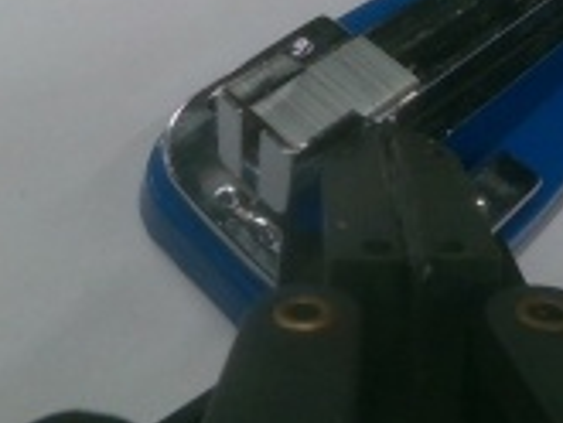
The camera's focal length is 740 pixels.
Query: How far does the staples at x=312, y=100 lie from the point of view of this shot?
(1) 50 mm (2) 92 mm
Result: 2
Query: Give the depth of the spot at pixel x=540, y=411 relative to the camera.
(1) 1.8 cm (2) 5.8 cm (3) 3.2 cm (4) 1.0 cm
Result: 2
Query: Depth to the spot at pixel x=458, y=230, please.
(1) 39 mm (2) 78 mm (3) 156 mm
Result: 2
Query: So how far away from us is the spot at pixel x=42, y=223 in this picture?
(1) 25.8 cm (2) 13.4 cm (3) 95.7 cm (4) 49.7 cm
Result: 2
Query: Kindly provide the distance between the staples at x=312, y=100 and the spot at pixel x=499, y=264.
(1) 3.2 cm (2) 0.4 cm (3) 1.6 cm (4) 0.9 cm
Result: 1
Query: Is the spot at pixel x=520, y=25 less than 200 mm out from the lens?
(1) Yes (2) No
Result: 1
